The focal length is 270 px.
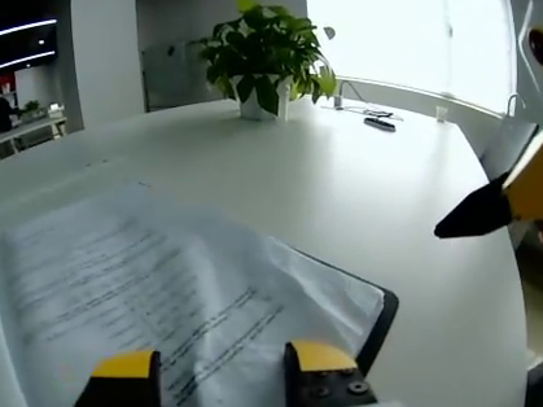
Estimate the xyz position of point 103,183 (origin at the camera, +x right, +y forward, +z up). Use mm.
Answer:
(-228, 321, 32)

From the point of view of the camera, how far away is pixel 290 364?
95mm

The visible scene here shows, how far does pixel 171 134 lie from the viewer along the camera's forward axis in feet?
1.927

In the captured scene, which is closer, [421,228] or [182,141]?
[421,228]

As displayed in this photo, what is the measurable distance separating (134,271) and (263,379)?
0.111 m

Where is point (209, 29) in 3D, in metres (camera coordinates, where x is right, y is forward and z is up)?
(-0.582, 2.508, 1.938)

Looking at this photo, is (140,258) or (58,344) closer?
(58,344)

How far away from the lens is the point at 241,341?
0.118 m

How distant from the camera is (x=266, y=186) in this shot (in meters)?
0.315

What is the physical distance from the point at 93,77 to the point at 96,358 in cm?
283.0

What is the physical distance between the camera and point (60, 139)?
703 millimetres

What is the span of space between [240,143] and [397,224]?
328mm

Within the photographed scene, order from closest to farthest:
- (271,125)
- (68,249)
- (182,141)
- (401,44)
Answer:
(68,249)
(182,141)
(271,125)
(401,44)

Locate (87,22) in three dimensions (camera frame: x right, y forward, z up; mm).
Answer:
(-1628, 1742, 1824)

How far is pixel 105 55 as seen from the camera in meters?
2.044

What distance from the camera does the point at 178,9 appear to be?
259.8cm

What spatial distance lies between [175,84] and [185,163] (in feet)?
9.986

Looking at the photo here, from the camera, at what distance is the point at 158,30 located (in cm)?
283.5

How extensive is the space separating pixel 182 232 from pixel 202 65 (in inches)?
117.39

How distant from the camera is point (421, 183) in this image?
0.357 m

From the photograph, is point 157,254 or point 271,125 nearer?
point 157,254

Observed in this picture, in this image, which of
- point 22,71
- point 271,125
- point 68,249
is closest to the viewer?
point 68,249

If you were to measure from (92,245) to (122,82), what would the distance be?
284.2 cm
